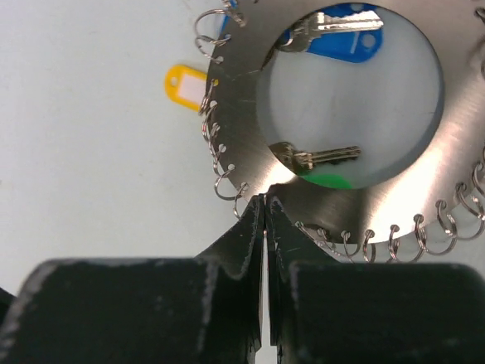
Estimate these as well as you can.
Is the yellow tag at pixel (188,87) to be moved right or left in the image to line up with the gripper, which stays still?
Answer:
right
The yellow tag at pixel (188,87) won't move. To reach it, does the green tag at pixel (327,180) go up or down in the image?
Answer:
up
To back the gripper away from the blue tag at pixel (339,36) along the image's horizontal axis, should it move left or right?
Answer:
left
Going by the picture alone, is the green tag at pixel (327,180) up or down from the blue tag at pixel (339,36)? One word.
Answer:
down
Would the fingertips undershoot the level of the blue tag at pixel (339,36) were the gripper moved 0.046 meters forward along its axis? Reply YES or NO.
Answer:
YES
